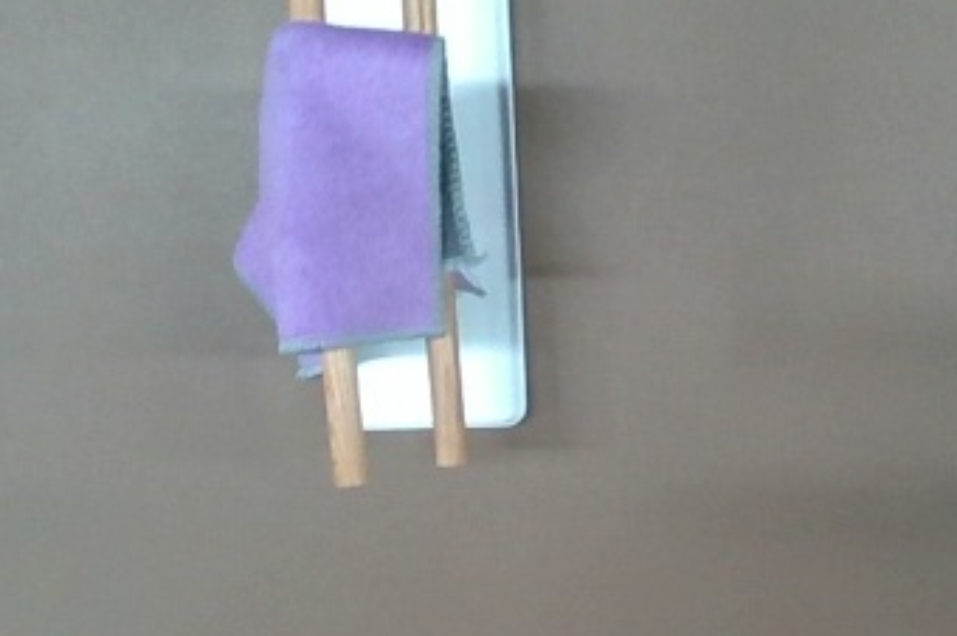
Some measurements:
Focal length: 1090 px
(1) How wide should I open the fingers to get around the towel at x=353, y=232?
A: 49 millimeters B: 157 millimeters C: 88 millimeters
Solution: C
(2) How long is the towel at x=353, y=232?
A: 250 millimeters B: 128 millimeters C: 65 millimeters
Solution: B
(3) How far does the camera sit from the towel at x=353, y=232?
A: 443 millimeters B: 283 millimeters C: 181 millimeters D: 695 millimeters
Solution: A
